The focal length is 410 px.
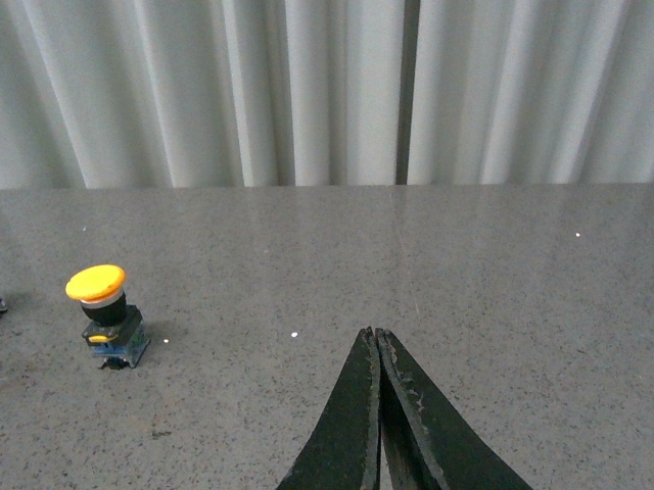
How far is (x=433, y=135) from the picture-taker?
61.6 cm

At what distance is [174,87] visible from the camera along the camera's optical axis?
589 mm

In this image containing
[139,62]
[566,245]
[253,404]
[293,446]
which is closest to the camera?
[293,446]

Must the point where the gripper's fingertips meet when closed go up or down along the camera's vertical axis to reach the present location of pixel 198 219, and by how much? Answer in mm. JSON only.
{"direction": "up", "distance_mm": 63}

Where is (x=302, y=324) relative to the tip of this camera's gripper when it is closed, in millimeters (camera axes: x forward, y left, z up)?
(262, 30, -44)

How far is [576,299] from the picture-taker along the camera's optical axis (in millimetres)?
387

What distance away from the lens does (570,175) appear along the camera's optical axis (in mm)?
642

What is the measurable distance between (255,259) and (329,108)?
0.956 ft

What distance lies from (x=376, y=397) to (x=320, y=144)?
59.4cm

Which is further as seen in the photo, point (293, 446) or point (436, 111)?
point (436, 111)

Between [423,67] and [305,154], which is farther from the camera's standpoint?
[305,154]

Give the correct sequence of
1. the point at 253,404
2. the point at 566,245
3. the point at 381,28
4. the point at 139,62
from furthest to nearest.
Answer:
the point at 139,62
the point at 381,28
the point at 566,245
the point at 253,404

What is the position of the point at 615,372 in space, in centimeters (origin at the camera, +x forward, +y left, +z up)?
(31.0, -22.2, -9.4)

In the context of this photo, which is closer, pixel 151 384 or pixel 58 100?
pixel 151 384

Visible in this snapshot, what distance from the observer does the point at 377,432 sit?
0.066 metres

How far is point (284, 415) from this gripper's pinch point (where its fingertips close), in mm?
206

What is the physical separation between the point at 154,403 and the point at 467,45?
22.95 inches

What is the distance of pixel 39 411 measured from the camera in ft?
0.936

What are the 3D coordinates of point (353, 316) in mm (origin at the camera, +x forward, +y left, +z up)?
(370, -23, -61)

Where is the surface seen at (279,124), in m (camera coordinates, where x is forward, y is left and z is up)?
(0.637, 0.075, 0.197)

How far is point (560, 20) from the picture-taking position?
551 mm

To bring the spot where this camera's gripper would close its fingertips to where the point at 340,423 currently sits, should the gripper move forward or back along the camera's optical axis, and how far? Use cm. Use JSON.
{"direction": "back", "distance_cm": 3.3}

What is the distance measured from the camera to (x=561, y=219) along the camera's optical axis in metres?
0.530

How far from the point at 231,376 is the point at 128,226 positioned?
317 millimetres

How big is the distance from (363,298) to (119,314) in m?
0.210

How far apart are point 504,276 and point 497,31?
35.7cm

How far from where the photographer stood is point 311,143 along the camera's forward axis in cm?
62.9
